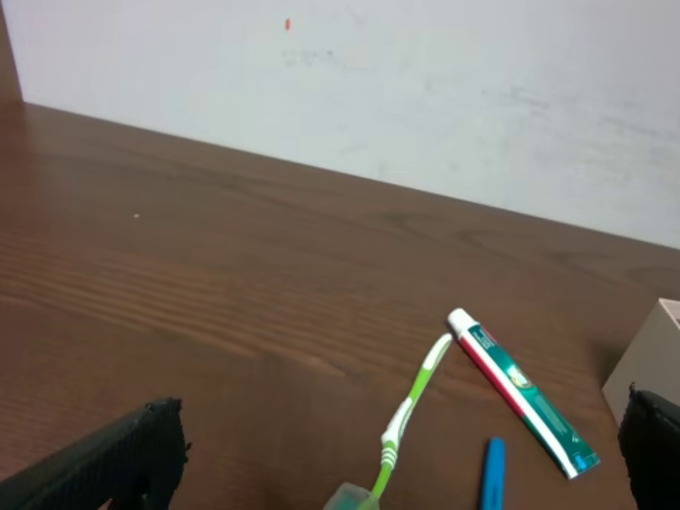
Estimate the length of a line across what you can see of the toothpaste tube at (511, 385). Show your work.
True size ≈ 14.3 cm
Edge pixels: (449, 314), (585, 470)
Apparent size = √((585 − 449)² + (470 − 314)²) = 207 px
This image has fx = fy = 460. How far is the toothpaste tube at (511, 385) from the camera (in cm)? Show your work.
Depth = focal length × true size / apparent size = 460 × 14.3 / 207 = 31.8 cm
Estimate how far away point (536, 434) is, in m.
0.301
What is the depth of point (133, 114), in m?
0.618
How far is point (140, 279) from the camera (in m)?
0.365
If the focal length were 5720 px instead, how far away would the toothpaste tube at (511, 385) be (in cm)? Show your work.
Depth = focal length × true size / apparent size = 5720 × 14.3 / 207 = 395.1 cm
